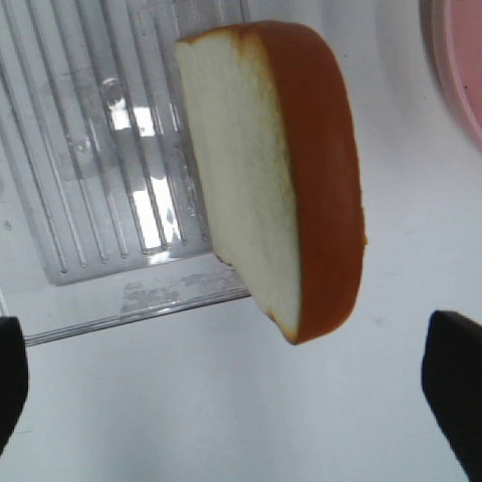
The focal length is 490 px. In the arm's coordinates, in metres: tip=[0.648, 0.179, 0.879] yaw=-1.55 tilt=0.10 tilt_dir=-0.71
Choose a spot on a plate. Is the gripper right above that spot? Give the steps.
Plate: at (466, 27)
Where the gripper would land: (202, 203)
Offset right in the picture ≈ 0.127 m
Offset up in the picture ≈ 0.087 m
Picture right, in the arm's axes = (cos(yaw), sin(yaw)) = (cos(-1.55), sin(-1.55)) = (0.021, -1.000)
Picture up, in the arm's axes = (-sin(yaw), cos(yaw)) = (1.000, 0.021)
Move = offset right × picture right + offset up × picture up = 0.127 × (0.021, -1.000) + 0.087 × (1.000, 0.021) = (0.090, -0.125) m
New position = tip + move = (0.648, 0.179) + (0.090, -0.125) = (0.738, 0.054) m
Length of the move = √(0.090² + (-0.125)²) = 0.154 m
Lined up (within 0.02 m)? 0.154 ≥ 0.02, so no
